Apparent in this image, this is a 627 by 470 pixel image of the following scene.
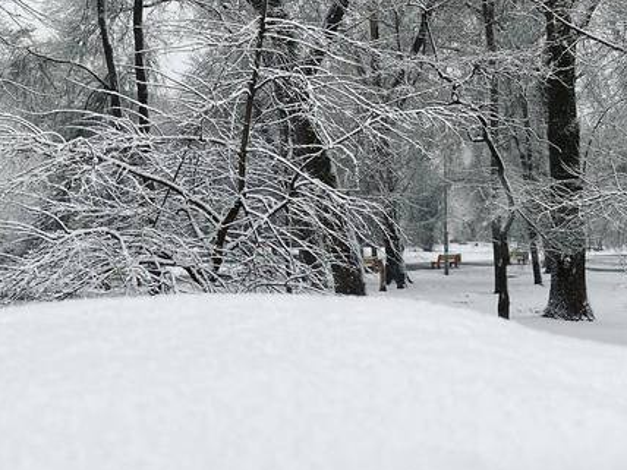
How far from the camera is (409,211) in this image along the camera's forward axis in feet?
93.4

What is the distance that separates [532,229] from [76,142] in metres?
7.22

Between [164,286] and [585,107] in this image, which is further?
[585,107]

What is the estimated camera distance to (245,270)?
19.7 ft

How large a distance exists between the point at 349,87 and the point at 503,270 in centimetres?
857

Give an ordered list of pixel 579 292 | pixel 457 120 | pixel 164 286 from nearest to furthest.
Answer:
pixel 164 286, pixel 457 120, pixel 579 292

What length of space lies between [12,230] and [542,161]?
1504cm

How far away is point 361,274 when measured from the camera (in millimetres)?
7924

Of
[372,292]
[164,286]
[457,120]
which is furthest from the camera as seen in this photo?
[372,292]

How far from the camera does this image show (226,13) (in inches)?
261

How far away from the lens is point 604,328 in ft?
39.7

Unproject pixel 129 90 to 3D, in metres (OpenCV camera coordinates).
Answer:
(-4.34, -3.43, 18.84)

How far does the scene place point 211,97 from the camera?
578 cm

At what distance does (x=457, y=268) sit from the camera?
34194mm

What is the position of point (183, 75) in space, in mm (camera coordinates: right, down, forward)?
(-994, -1226, 6117)

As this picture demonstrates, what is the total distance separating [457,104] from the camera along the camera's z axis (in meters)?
6.58

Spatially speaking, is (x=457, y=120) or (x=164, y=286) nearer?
(x=164, y=286)

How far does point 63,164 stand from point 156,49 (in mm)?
1079

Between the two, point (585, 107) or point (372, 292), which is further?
point (372, 292)

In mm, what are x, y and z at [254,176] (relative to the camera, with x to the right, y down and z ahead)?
(-461, -457, 6206)

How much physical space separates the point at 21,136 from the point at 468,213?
23.8 meters

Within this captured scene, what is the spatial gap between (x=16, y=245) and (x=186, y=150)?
181 cm

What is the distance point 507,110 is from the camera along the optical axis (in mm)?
18650
